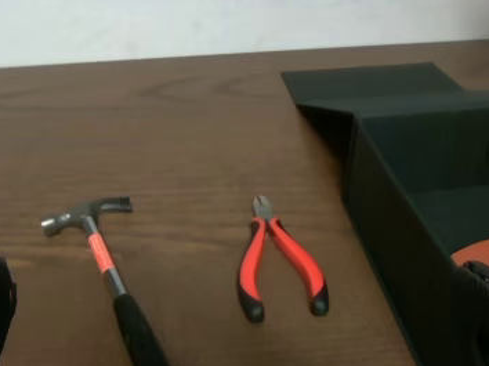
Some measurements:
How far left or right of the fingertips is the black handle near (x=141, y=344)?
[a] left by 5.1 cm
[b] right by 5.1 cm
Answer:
a
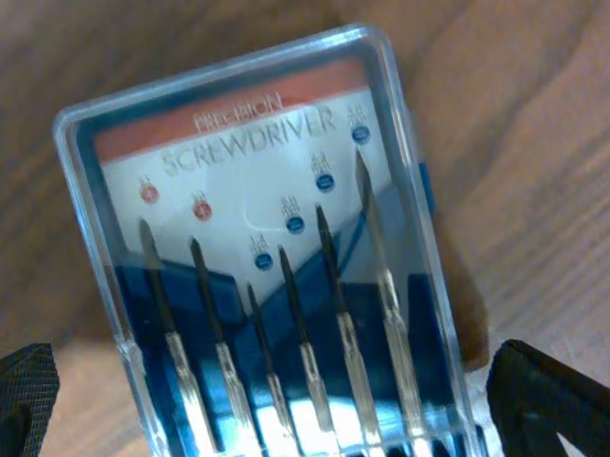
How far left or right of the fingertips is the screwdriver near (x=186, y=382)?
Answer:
Left by 1.5 cm.
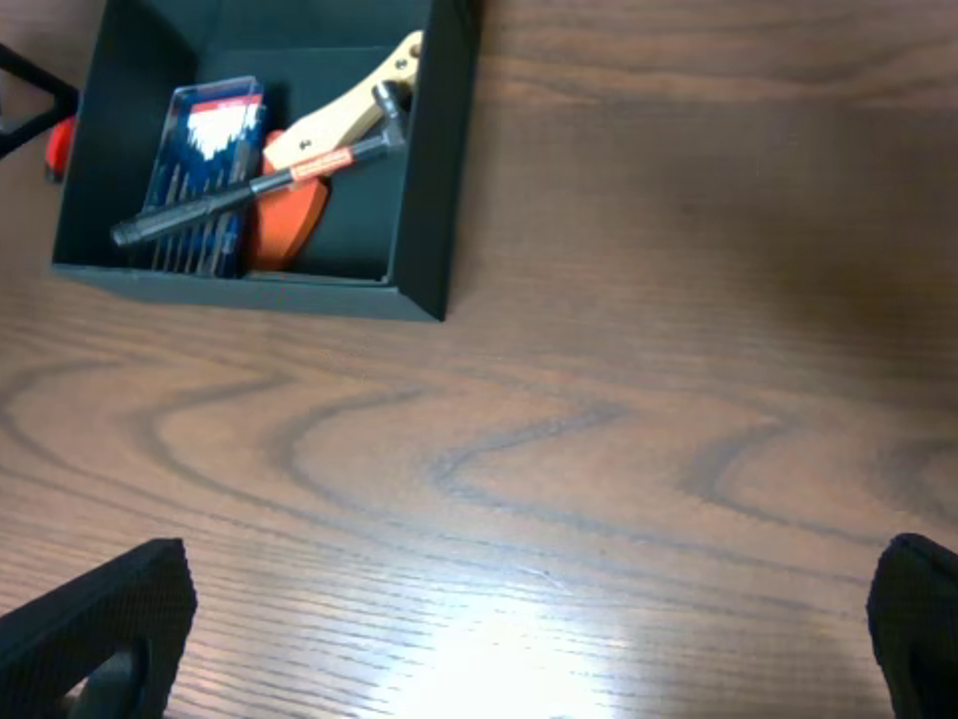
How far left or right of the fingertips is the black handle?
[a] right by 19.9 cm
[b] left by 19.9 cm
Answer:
b
